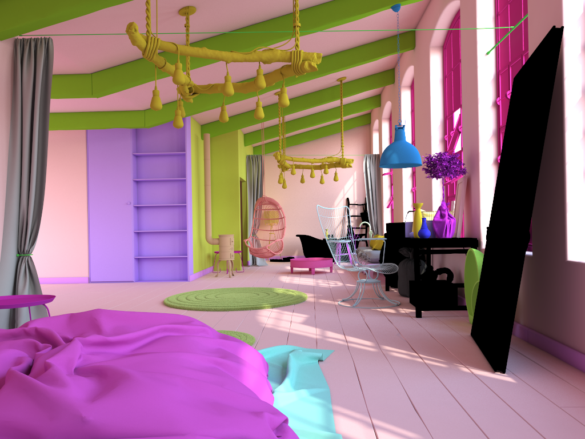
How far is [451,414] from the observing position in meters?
2.59

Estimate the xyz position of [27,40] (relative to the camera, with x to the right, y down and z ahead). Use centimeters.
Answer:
(-248, -172, 474)

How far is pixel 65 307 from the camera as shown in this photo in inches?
252

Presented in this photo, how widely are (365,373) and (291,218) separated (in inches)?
445

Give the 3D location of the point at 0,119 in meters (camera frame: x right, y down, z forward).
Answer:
(-2.59, -0.94, 4.49)

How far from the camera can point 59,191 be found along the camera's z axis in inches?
364

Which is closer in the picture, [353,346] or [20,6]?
[353,346]

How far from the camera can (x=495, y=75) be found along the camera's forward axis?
17.3ft

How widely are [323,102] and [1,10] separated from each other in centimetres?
677

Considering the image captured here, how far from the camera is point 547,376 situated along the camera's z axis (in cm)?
317

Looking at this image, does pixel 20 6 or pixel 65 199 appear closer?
pixel 20 6

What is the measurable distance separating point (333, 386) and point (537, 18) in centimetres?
313

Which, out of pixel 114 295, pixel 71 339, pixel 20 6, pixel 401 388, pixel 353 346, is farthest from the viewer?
pixel 114 295

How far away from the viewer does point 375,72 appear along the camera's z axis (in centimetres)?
1016

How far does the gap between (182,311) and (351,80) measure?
6.40 meters

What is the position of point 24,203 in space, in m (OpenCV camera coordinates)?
(-2.43, -0.20, 4.60)

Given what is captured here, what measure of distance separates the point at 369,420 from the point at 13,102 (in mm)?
4212

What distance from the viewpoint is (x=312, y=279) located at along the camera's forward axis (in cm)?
909

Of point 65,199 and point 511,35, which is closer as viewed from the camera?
point 511,35

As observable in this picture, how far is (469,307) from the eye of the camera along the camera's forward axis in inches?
196

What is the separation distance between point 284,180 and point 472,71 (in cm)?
545

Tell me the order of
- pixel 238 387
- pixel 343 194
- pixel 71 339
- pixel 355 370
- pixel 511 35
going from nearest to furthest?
pixel 238 387 → pixel 71 339 → pixel 355 370 → pixel 511 35 → pixel 343 194

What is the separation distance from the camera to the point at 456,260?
20.1 feet
